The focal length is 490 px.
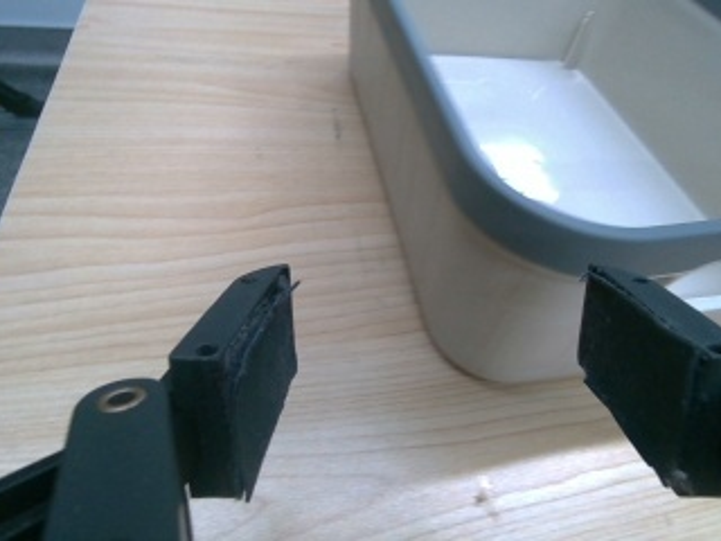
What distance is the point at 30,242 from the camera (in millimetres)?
204

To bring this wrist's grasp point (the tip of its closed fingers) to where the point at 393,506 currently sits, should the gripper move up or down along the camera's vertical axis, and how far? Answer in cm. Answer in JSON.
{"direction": "down", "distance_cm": 6.6}

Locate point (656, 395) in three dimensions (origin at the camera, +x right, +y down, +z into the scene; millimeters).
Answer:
(47, 20, 75)

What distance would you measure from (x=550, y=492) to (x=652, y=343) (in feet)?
0.341

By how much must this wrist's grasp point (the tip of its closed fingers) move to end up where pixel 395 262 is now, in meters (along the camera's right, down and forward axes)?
(0.000, -0.011, 0.104)

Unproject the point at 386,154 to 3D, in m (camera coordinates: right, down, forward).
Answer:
(0.013, -0.055, 0.231)

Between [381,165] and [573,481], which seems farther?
[381,165]

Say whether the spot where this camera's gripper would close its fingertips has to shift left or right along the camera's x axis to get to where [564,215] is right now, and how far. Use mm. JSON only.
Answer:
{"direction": "right", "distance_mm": 32}

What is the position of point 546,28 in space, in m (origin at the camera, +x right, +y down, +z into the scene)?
(0.132, -0.172, 0.338)

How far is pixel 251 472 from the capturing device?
0.247 ft

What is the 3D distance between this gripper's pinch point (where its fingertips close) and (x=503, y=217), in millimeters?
28

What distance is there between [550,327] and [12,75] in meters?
1.540

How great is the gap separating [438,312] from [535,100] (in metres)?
0.211

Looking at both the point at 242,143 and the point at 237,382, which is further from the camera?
the point at 242,143

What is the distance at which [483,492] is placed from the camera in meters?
0.156

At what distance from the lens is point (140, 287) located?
7.68 inches

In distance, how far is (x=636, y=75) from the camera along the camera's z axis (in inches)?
11.88

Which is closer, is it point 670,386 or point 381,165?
point 670,386

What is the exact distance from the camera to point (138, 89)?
281 mm

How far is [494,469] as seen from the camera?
161 mm

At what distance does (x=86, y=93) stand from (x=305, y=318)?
190 millimetres

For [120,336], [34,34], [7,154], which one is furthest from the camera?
[34,34]

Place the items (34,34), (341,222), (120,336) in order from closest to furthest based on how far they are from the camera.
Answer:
(120,336) → (341,222) → (34,34)

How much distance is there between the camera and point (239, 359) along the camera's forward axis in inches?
2.90

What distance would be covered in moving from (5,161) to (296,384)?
4.017 ft

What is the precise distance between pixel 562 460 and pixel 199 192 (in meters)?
0.189

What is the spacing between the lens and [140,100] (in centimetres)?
27.5
